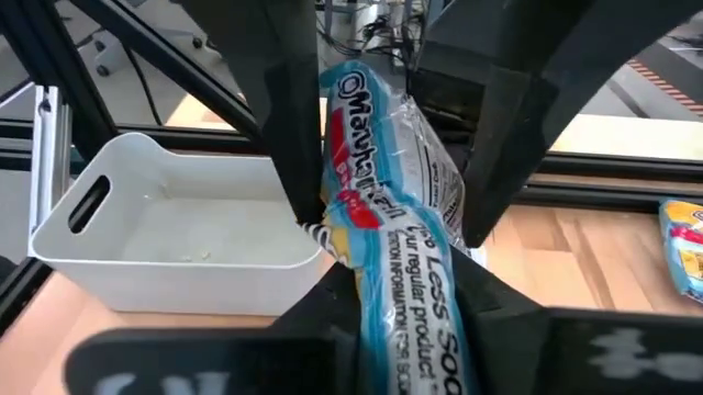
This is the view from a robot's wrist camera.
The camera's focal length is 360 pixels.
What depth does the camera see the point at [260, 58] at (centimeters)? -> 8.7 cm
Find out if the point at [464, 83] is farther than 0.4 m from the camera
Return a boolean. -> False
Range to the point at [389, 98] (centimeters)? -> 12.7 cm
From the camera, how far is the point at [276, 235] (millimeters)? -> 343 mm
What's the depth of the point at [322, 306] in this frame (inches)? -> 2.6 in
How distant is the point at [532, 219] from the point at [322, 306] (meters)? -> 0.358 m
